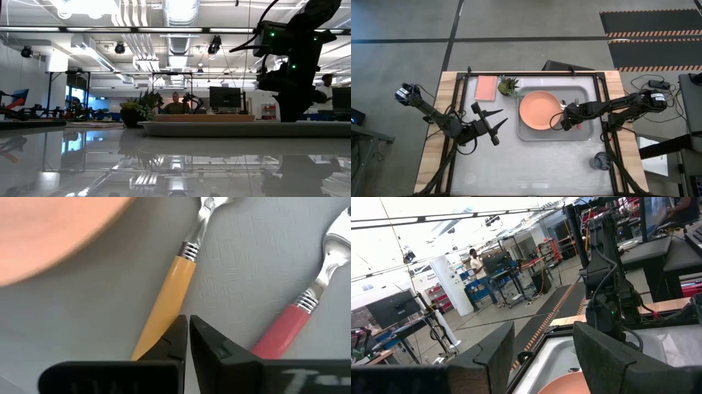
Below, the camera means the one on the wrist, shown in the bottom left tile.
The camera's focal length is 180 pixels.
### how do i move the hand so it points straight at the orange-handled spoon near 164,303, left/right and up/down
17 millimetres to the left, 12 millimetres up

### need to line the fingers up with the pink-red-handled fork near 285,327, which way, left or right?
Right

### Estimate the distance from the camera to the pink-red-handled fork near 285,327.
110 millimetres

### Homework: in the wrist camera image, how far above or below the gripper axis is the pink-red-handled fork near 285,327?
2 millimetres down

